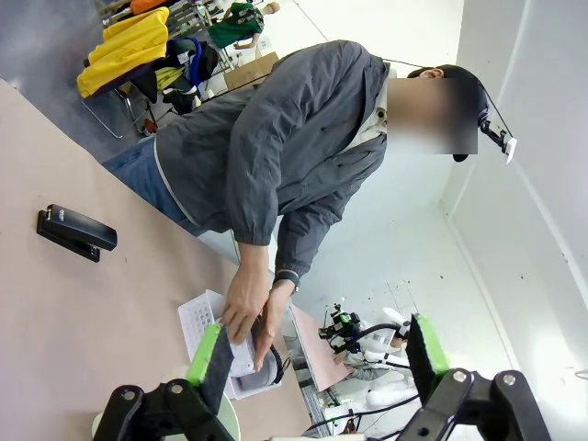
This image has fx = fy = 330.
> In this image, which is closer: point (181, 177) or point (435, 297)?
A. point (435, 297)
B. point (181, 177)
B.
> Depth order question: does point (356, 210) come after point (211, 165) going away from the camera?
A. Yes
B. No
A.
> Need the camera-distance difference: point (364, 234) minus point (511, 324).
A. 2.17 metres
B. 1.07 metres
B.
> Along the viewing direction, how far away is point (541, 116)?
A. 3.92 metres
B. 1.51 metres
C. 2.43 metres
B.
